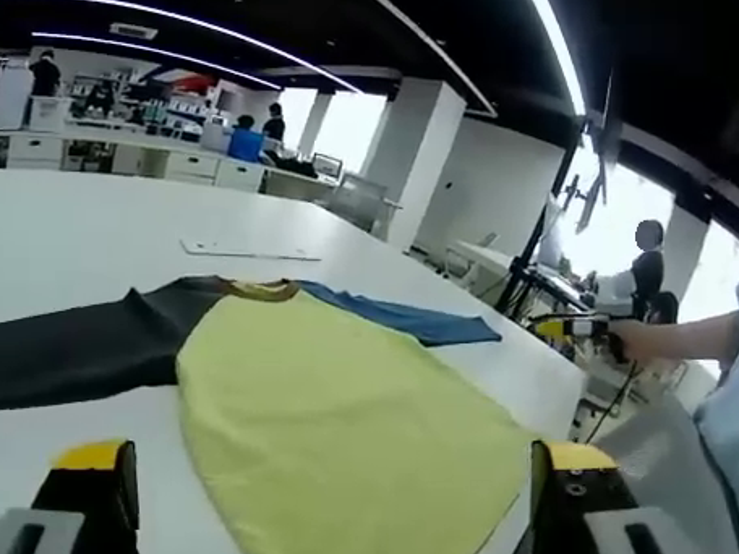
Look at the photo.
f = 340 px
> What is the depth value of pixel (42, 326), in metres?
0.203m
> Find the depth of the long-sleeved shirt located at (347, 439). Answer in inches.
10.3in
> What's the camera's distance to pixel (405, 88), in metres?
4.401m
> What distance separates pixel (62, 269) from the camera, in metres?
0.292m
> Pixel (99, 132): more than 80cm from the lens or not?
Yes
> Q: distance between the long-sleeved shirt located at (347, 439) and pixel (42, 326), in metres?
0.303m
